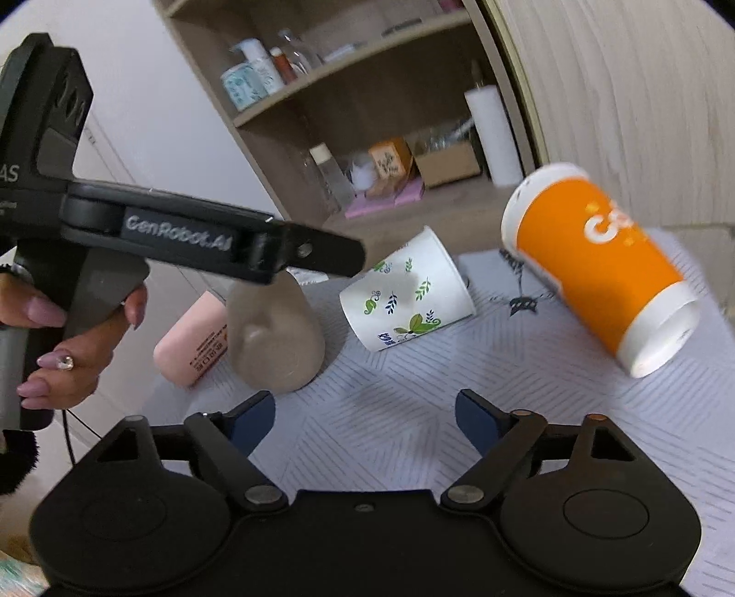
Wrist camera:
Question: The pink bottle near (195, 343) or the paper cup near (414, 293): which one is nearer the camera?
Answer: paper cup

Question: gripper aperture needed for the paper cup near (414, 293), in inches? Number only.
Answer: 3.1

